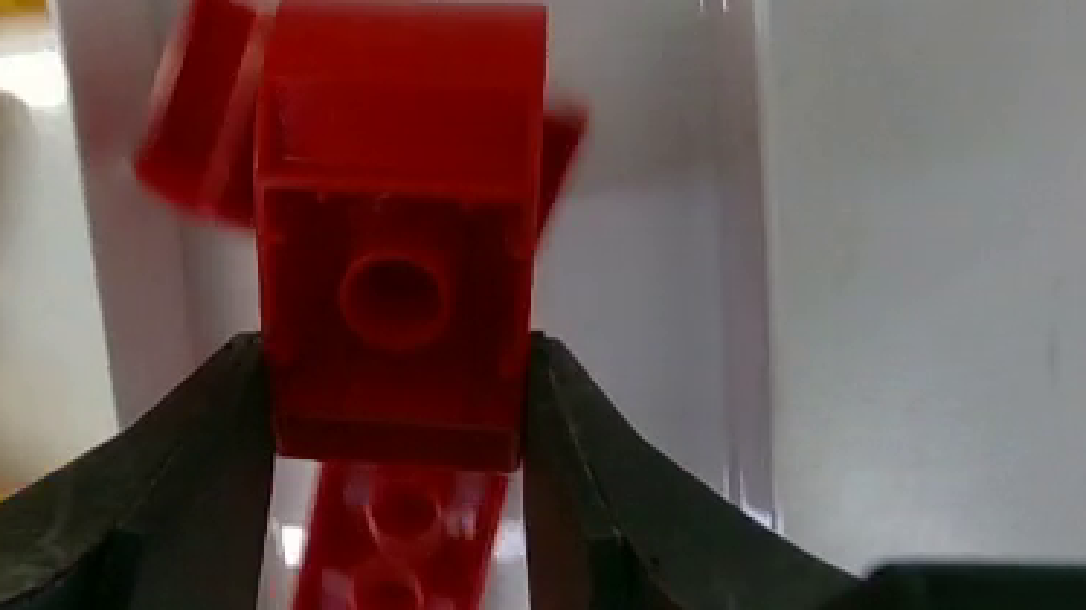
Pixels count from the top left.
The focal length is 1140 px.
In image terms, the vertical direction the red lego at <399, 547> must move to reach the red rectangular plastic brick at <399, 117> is up.
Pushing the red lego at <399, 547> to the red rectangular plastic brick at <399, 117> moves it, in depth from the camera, closer
